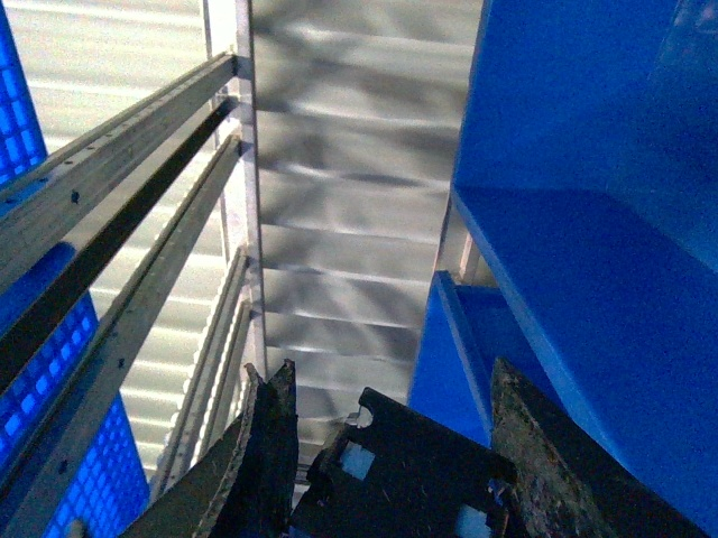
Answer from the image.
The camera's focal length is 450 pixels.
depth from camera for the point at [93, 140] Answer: 0.416 m
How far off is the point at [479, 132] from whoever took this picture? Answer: 0.453 m
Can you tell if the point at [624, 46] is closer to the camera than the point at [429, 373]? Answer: yes
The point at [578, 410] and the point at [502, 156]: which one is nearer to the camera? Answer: the point at [578, 410]
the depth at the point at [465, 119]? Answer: 0.448 m
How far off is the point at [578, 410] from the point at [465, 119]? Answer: 0.311 m
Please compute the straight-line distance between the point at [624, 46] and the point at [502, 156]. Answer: 0.141 m
